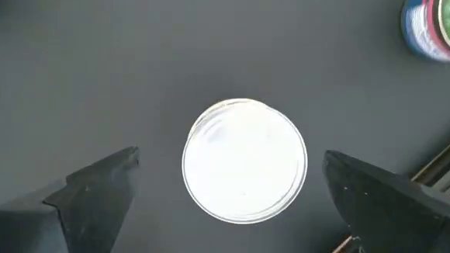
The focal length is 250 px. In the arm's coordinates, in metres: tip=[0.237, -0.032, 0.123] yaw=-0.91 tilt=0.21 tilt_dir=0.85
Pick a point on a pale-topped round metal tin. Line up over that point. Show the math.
Pale-topped round metal tin: pixel (244, 160)
Going straight down, the gripper lands at: (227, 129)
Gap right in the picture ≈ 0.011 m
Gap up in the picture ≈ -0.021 m
Picture right, in the arm's axes = (cos(yaw), sin(yaw)) = (cos(-0.91), sin(-0.91)) = (0.614, -0.790)
Picture up, in the arm's axes = (-sin(yaw), cos(yaw)) = (0.790, 0.614)
Move = gap right · picture right + gap up · picture up = 0.011 · (0.614, -0.790) + (-0.021) · (0.790, 0.614) = (-0.010, -0.022) m
Target = tip + move = (0.237, -0.032) + (-0.010, -0.022) = (0.227, -0.054) m
Distance to move = √((-0.010)² + (-0.022)²) = 0.024 m
Lined up before moving (within 0.02 m)? 0.024 ≥ 0.02, so no
